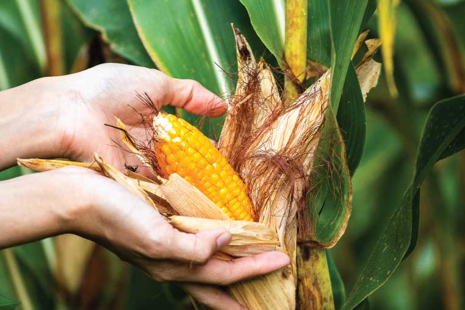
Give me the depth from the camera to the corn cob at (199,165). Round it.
56 cm
